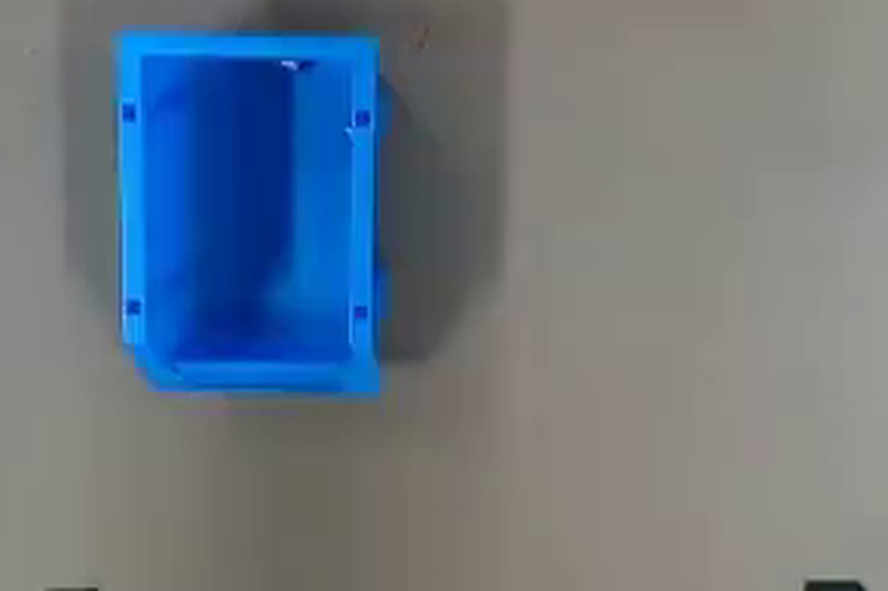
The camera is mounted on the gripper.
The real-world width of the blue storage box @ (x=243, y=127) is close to 0.11 m.
